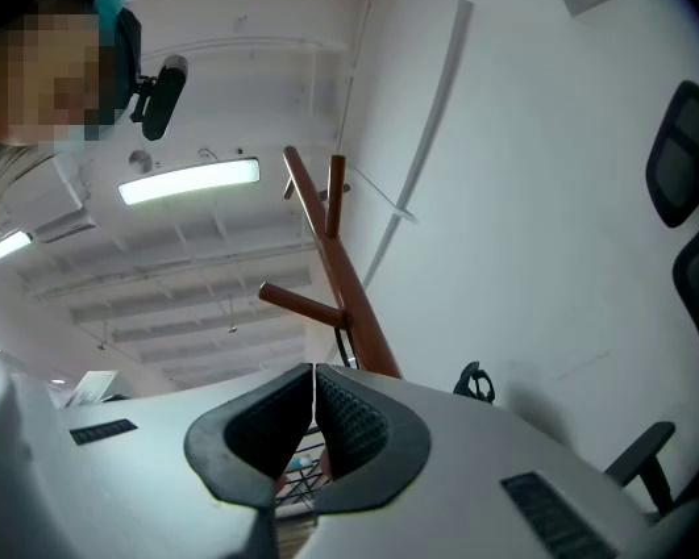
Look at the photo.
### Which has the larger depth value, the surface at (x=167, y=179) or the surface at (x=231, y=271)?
the surface at (x=231, y=271)

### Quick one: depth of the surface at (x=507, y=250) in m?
0.73 m

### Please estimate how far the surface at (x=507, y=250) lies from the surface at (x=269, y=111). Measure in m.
1.99 m

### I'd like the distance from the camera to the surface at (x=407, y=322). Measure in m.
1.47 m

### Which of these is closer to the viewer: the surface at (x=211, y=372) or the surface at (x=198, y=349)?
the surface at (x=198, y=349)

